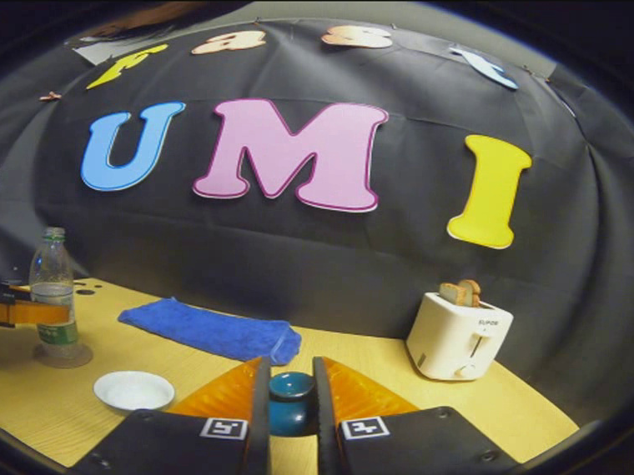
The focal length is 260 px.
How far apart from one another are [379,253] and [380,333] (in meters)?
0.203

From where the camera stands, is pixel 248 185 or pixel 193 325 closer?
pixel 193 325

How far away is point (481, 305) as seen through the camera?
43.4 centimetres

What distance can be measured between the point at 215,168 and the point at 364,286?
0.410m

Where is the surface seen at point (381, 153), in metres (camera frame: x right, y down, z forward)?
(0.132, -0.195, 0.467)

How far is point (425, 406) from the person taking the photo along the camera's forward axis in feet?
0.793

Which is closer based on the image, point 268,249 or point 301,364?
point 301,364

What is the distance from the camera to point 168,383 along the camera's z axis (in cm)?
18.7

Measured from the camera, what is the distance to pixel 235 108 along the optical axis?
1.521 ft

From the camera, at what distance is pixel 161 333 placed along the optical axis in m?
0.337

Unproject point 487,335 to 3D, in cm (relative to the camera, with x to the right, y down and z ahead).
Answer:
(28.1, 15.6, 29.7)

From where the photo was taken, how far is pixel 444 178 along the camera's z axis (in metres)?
0.466

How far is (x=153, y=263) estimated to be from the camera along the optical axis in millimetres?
514

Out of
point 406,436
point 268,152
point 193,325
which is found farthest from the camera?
point 268,152

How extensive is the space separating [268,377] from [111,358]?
300mm

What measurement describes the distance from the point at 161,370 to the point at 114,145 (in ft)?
2.163

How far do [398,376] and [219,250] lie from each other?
440 millimetres

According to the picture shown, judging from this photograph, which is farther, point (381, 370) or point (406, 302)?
point (406, 302)

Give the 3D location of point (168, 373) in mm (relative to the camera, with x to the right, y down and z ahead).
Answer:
(-191, 194, 236)

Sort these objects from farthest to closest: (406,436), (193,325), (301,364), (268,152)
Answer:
(268,152), (193,325), (301,364), (406,436)

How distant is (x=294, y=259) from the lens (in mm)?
495

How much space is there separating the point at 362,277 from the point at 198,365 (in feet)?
1.151

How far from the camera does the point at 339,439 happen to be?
52 millimetres
